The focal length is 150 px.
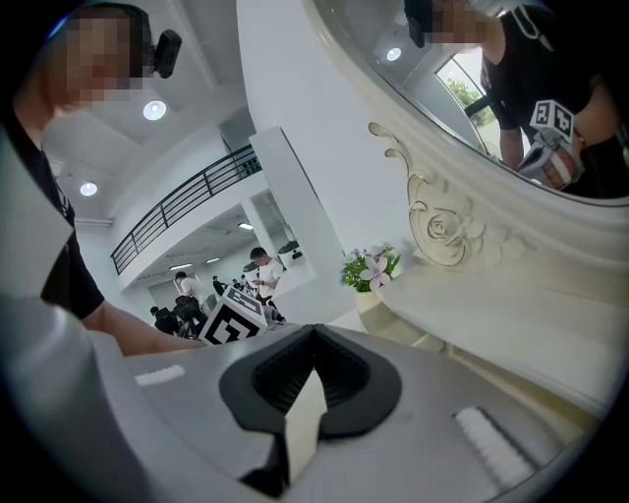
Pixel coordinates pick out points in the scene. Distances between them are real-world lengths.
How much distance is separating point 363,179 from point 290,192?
68.6 cm

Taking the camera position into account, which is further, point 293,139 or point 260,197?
point 260,197

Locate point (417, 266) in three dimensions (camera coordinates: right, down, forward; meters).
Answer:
(0.247, 0.037, 0.312)

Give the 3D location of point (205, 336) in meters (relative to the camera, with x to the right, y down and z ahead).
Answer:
(-0.128, 0.100, 0.137)

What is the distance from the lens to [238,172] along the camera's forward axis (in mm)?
3129

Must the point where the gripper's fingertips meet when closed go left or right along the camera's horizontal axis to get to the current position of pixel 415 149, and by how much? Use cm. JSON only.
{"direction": "right", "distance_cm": 16.7}

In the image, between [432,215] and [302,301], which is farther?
[302,301]

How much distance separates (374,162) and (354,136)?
9.3 cm

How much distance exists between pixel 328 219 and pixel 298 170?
417 mm

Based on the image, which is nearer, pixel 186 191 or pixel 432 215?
pixel 432 215

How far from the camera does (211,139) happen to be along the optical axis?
9.727 feet

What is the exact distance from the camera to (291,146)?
959 millimetres

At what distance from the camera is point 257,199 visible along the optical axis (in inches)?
135.04

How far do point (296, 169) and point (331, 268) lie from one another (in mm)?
756

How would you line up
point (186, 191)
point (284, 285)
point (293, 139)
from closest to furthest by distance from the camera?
point (293, 139) < point (284, 285) < point (186, 191)

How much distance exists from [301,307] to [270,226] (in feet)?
12.797

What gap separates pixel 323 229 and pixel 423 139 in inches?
34.18

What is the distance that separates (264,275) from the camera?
6.258 ft

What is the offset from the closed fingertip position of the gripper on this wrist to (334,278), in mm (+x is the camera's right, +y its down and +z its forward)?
(155, 144, 947)

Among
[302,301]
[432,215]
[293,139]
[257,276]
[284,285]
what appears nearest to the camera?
[432,215]

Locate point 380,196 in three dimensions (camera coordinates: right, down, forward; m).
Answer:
(0.178, -0.145, 0.362)

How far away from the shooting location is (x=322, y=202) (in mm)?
967

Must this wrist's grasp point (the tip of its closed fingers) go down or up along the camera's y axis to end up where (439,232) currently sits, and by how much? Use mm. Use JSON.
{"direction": "up", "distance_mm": 85}

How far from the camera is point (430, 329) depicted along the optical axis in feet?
0.516

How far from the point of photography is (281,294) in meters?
1.026

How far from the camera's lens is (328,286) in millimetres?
1052

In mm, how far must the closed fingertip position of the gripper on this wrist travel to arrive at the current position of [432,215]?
266
